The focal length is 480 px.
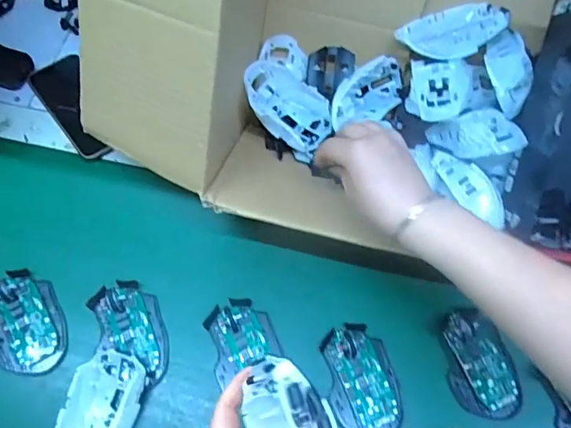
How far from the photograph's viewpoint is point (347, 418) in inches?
19.52

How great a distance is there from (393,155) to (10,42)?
57.4 cm

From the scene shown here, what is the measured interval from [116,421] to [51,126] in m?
0.380

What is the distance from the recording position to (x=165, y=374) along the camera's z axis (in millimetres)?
510

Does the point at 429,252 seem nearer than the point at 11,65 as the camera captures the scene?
Yes

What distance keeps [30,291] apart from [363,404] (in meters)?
0.379

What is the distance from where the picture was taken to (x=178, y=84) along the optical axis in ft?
1.387

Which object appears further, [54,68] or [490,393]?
[54,68]

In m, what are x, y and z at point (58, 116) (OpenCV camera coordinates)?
(-0.298, -0.129, 0.633)

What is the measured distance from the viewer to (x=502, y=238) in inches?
13.81

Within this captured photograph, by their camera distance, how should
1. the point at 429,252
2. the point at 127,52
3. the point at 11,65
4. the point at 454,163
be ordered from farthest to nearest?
the point at 11,65, the point at 454,163, the point at 127,52, the point at 429,252

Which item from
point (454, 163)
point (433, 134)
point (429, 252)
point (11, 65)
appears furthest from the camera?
point (11, 65)

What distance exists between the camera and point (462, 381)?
0.514 meters

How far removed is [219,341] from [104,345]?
121 millimetres

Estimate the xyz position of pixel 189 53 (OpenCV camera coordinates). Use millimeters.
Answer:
(-80, -135, 404)

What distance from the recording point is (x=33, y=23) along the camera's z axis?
689 millimetres

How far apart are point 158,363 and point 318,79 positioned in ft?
1.192

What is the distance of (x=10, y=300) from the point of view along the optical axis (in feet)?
1.696

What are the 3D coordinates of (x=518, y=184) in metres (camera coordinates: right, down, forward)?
(0.239, -0.030, 0.492)

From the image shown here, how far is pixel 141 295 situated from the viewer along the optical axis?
53.6 centimetres

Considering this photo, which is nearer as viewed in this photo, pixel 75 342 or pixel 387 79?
pixel 75 342

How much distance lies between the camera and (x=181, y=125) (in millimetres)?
438

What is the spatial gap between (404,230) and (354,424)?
23.6cm
